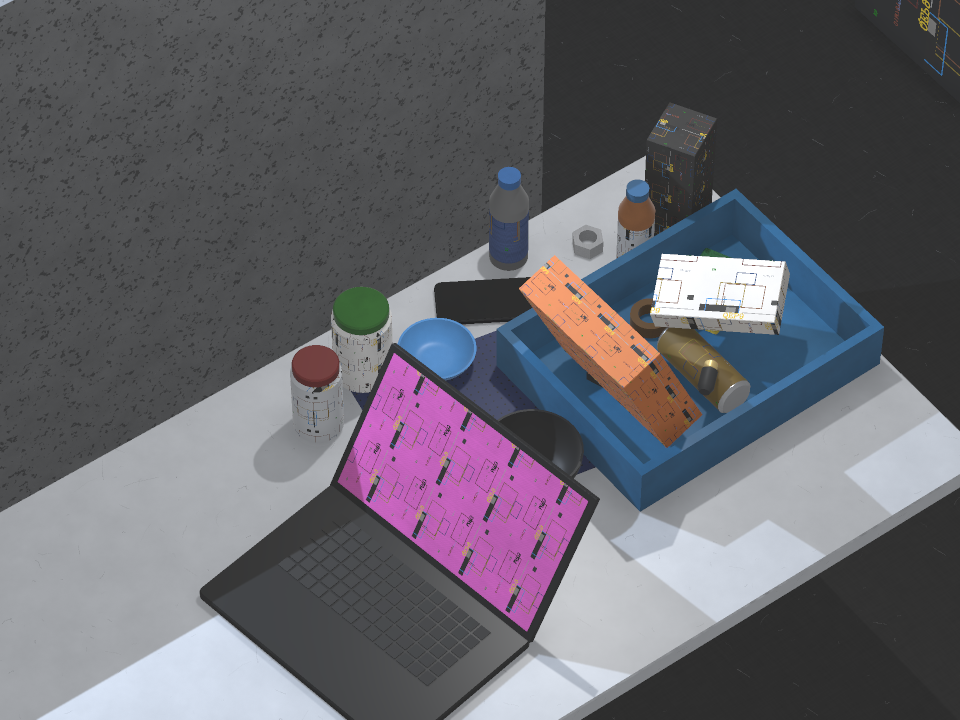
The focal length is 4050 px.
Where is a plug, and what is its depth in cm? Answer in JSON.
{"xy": [708, 377], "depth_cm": 517.4}
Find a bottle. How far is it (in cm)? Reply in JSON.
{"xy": [635, 217], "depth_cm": 529.7}
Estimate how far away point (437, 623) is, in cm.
500.5
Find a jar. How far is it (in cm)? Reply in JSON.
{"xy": [317, 393], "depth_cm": 511.4}
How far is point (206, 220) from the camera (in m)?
5.504
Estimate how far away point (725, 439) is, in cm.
514.7
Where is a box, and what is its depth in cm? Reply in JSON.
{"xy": [720, 294], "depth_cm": 521.1}
